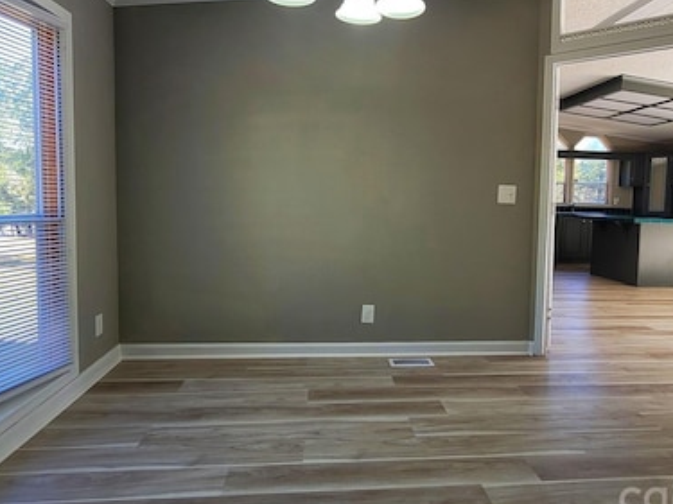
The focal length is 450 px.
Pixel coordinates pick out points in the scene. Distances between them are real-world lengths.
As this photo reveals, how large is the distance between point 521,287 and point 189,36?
9.18 feet

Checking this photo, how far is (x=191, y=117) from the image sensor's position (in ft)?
9.79

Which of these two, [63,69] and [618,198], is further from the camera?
[618,198]

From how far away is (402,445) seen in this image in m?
2.05

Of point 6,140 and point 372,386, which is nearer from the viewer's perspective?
point 6,140

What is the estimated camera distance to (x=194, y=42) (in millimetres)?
2926

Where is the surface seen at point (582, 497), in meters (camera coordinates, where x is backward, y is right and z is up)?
(-1.68, 0.92, -0.91)

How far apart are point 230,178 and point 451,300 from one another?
172cm

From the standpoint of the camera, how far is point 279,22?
9.52 ft

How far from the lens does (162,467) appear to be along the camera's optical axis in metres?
1.94

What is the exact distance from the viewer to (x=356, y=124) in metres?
2.97

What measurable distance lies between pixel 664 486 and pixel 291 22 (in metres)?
3.10

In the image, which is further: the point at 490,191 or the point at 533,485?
the point at 490,191

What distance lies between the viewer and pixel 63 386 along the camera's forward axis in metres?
2.50

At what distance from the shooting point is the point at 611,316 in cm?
416

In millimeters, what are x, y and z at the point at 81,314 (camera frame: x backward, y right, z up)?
(-2681, -1436, -345)

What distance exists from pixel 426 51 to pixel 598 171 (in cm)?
730

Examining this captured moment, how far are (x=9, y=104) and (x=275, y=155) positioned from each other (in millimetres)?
1410

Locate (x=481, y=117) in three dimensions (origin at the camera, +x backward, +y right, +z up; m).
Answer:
(-2.93, 0.99, 0.91)

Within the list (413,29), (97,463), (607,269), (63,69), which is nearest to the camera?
(97,463)

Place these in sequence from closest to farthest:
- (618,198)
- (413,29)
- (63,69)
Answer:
1. (63,69)
2. (413,29)
3. (618,198)

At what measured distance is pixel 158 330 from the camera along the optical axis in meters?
3.19

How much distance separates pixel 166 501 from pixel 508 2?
3268mm
